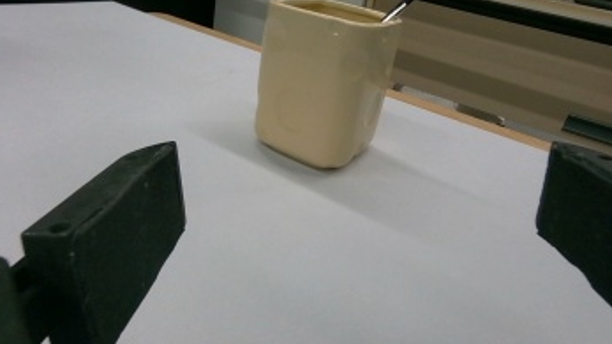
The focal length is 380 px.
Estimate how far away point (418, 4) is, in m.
1.439
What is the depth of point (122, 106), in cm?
32.1
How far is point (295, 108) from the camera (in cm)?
26.8
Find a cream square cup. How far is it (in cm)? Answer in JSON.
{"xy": [330, 43], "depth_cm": 24.0}
